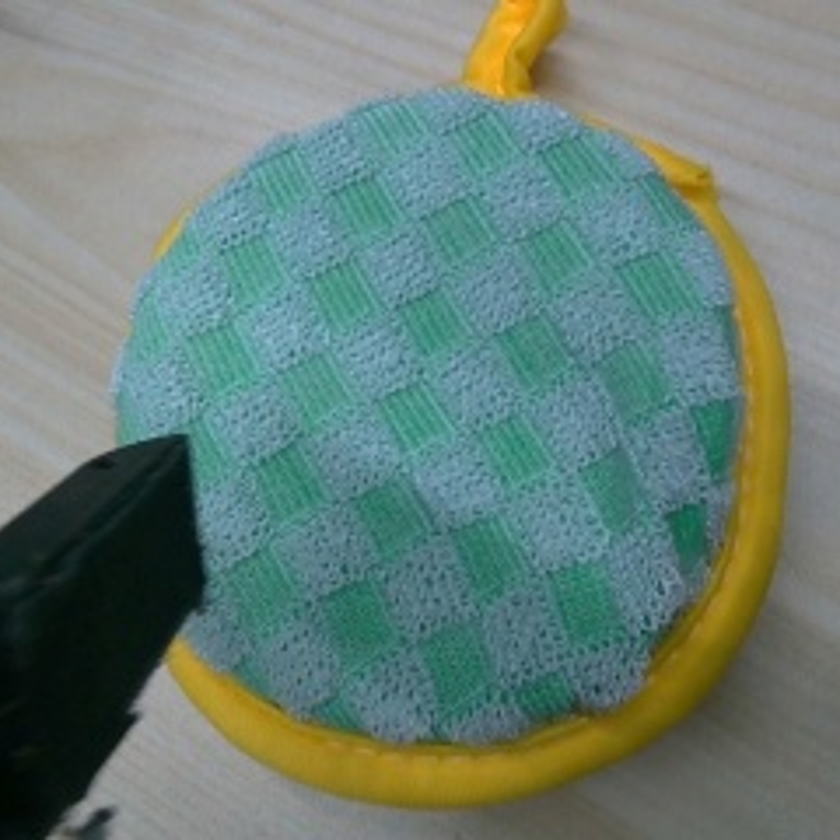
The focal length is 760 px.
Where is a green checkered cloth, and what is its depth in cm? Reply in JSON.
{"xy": [432, 351], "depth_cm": 11.8}
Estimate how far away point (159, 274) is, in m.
0.129
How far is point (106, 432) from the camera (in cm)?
15.5
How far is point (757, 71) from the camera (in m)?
0.156
